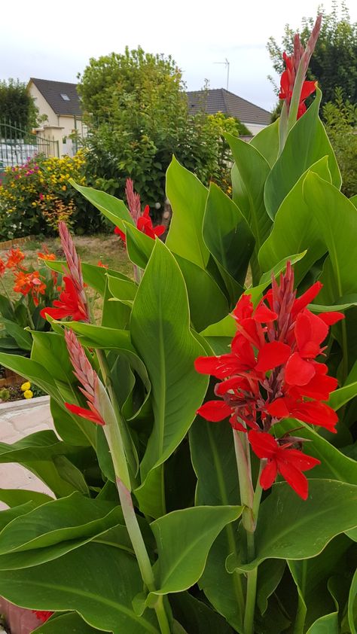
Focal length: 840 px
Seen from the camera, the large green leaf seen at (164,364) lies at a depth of 120.3 cm.
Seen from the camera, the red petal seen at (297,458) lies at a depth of 93.9 cm.
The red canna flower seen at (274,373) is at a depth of 92.0 cm.
